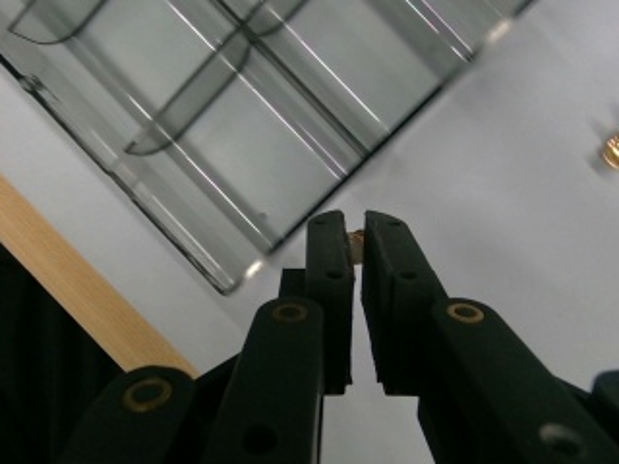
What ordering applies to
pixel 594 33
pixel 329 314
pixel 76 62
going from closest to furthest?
pixel 329 314, pixel 594 33, pixel 76 62

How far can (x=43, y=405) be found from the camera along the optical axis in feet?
0.781

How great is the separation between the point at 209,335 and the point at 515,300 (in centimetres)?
12.3

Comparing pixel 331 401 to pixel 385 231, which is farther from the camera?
pixel 331 401

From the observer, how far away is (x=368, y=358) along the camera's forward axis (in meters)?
0.169

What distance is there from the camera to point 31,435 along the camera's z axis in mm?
233

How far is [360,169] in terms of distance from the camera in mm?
160

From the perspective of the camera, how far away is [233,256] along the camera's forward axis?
169mm

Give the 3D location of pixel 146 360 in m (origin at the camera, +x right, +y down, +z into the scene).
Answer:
(-0.076, 0.060, 0.197)

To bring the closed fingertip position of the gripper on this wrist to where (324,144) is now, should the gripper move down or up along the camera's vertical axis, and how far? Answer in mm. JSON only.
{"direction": "up", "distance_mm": 42}

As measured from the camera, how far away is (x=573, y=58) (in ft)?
0.486

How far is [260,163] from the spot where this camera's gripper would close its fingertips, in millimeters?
70

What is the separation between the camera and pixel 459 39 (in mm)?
151

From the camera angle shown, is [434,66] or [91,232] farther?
[91,232]

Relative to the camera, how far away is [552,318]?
15.9 cm

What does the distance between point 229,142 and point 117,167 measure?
0.047 metres

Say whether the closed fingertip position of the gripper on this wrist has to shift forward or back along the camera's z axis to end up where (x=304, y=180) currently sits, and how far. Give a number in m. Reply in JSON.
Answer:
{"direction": "forward", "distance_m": 0.051}

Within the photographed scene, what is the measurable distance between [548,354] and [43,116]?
0.731ft

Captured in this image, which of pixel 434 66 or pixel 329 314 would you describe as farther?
pixel 434 66

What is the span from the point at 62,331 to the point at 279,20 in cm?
20.7

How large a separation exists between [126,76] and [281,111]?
6.3 cm

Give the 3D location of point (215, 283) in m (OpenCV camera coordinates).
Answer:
(-0.038, 0.021, 0.171)

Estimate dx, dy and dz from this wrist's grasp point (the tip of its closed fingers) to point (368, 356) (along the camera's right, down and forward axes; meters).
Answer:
(0.013, 0.042, 0.057)

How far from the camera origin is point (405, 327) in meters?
0.077

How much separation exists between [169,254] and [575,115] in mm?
164

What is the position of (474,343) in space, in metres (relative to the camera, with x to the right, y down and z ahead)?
(0.025, 0.017, 0.063)

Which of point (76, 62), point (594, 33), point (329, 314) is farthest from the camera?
point (76, 62)
